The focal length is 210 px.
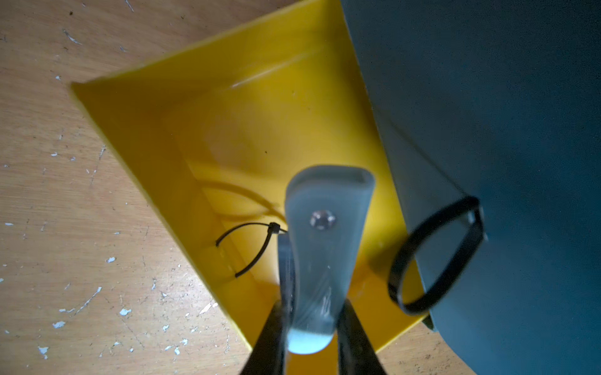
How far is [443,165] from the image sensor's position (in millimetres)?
74

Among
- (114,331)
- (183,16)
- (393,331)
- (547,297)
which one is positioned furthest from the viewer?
(114,331)

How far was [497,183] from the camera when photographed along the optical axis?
6.1 cm

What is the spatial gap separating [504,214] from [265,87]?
15.7 centimetres

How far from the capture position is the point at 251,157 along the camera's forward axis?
168 millimetres

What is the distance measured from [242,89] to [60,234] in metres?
0.202

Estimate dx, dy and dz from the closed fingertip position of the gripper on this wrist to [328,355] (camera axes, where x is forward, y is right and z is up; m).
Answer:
(0.065, 0.017, -0.069)

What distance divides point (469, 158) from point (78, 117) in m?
0.270

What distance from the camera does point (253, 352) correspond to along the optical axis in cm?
6.1

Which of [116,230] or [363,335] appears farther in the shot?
[116,230]

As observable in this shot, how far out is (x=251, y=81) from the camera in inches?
6.25

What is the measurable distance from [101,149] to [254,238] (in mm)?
154

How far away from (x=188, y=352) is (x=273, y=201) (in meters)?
0.205

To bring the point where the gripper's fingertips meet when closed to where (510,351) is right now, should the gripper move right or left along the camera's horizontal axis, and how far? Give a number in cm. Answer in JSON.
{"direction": "right", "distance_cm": 8.3}

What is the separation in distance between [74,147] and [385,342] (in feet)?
0.935

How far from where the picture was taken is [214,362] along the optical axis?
0.249m

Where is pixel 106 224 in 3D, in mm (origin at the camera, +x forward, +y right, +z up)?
(194, -185, -31)

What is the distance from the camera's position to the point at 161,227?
210 mm

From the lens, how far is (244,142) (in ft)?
0.541

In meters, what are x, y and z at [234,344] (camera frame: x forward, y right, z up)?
(0.254, -0.086, -0.176)

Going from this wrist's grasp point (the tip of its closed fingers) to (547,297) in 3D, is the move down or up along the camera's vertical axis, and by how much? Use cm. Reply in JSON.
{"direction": "up", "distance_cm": 2.0}

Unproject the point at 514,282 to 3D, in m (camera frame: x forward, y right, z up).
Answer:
(0.069, 0.068, -0.029)

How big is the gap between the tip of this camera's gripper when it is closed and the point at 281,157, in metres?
0.110

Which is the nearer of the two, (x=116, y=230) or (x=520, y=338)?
(x=520, y=338)

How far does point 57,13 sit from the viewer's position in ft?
0.532

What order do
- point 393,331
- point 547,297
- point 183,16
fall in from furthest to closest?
point 183,16, point 393,331, point 547,297

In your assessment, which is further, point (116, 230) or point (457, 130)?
point (116, 230)
